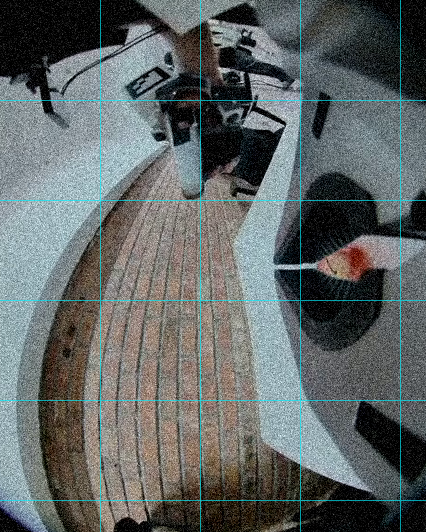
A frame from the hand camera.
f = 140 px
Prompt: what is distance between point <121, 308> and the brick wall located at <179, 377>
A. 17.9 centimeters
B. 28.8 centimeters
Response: B.

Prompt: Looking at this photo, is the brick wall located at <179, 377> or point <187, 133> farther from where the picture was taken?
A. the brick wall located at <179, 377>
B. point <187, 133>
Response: A.

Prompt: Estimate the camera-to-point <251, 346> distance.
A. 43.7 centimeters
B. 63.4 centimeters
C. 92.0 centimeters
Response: A.

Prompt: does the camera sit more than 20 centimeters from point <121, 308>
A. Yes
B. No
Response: A.

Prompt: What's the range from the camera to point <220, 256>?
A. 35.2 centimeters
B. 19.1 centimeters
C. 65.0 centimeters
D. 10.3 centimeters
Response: C.

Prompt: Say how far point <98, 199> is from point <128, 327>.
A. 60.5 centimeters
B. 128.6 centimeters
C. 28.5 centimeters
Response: A.

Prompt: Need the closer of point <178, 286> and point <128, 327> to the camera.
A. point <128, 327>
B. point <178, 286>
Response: A.

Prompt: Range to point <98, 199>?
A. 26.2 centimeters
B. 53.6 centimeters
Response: B.

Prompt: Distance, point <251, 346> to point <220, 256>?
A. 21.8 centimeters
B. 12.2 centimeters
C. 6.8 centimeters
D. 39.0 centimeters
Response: D.

